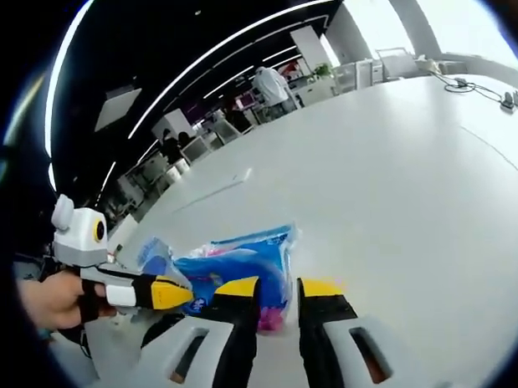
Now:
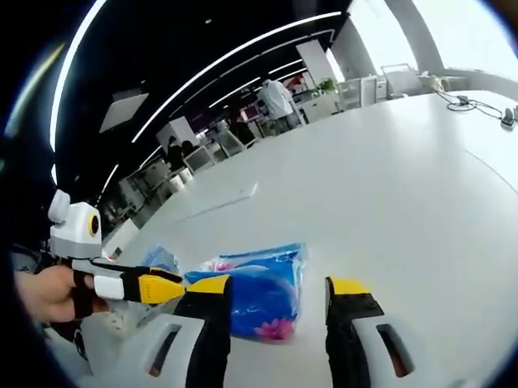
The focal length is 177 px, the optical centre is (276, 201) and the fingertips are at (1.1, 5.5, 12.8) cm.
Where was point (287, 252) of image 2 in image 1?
[278, 234]
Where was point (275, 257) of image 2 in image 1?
[266, 240]
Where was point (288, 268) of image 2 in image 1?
[275, 251]
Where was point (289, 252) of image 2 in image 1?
[279, 234]
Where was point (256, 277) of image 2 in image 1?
[245, 261]
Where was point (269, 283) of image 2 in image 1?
[258, 267]
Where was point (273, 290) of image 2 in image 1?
[262, 276]
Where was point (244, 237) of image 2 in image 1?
[236, 222]
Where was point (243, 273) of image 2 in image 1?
[232, 258]
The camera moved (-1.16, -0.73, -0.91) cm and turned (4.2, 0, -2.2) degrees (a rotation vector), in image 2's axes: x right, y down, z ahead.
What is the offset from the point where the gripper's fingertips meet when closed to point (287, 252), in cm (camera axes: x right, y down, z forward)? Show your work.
Match in image 1: (278, 234)
Lens distortion: small
Corrected for the turn = (278, 234) rotated by (-4.2, 0, 2.2) degrees = (276, 248)
Parallax in x = 276 - 287 = -11 px
Pixels from centre = 276 - 276 = 0 px
Depth = (focal length * move right - pixels from centre * move ahead) / parallax = (177 * (-1.16) - 0 * (-0.91)) / (-11) = (-205.32 - 0) / (-11) = -205.32 / (-11) = 18.7 cm
Right of the camera = (x - centre x) * depth / focal length = (287 - 276) * 18.7 / 177 = 1.2 cm
Down from the camera = (y - centre y) * depth / focal length = (252 - 201) * 18.7 / 177 = 5.4 cm
From the fingertips = (right, down, depth) - fingertips = (1.2, 5.4, 18.7) - (1.1, 5.5, 12.8) = (0.1, -0.1, 5.9) cm
Would the fingertips close on that exact spot? no
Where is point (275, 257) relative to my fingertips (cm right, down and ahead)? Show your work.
Match in image 1: (266, 240)
Lens distortion: small
Corrected for the turn = (266, 240) rotated by (-4.2, 0, 2.2) degrees = (264, 253)
Parallax in x = 264 - 275 = -11 px
Pixels from centre = 264 - 276 = -12 px
Depth = (focal length * move right - pixels from centre * move ahead) / parallax = (177 * (-1.16) - (-12) * (-0.91)) / (-11) = (-205.32 - 10.92) / (-11) = -216.24 / (-11) = 19.7 cm
Right of the camera ~ -0.1 cm
Down from the camera ~ 6.4 cm
From the fingertips = (right, down, depth) - fingertips = (-0.1, 6.4, 19.7) - (1.1, 5.5, 12.8) = (-1.2, 0.9, 6.9) cm
Would the fingertips close on that exact spot? no
